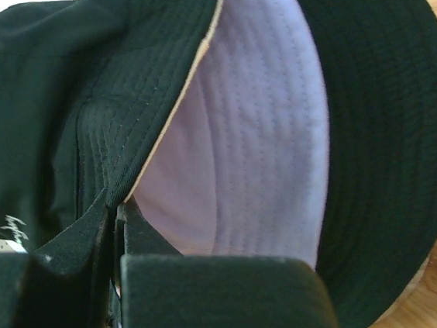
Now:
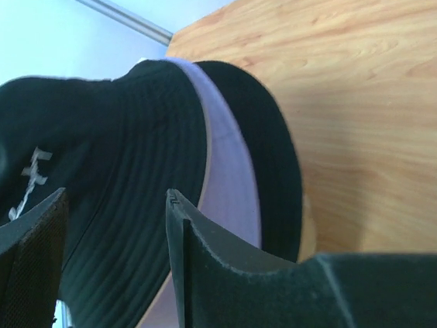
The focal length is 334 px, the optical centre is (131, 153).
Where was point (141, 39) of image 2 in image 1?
hidden
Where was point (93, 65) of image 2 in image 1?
hidden
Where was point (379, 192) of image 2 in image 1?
out of view
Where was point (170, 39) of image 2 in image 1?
hidden
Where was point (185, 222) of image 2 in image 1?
on the gripper
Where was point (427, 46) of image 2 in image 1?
out of view
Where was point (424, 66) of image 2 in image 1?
out of view
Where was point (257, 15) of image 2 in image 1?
out of view
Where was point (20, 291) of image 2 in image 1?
on the gripper
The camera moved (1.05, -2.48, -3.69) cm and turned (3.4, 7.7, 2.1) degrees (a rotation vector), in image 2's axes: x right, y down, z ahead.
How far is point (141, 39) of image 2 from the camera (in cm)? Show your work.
In image 1: hidden, so can't triangulate
Estimated depth ~ 91.3 cm
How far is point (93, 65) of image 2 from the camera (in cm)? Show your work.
In image 1: hidden, so can't triangulate
Estimated depth ~ 89.6 cm
